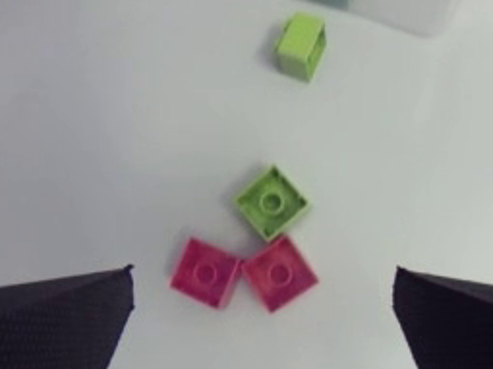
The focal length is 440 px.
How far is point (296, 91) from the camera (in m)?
0.28
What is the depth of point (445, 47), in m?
0.27
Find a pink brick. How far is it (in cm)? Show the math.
Location: (279, 275)
Edges: (256, 289), (302, 257)
Apparent size = √((302 - 256)² + (289 - 257)²) = 56 px
Actual size ≈ 3.1 cm
Distance = focal length · actual size / apparent size = 440 · 3.1 / 56 = 24.4 cm
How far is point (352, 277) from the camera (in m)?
0.25
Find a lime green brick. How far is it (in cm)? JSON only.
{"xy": [300, 43], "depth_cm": 25.5}
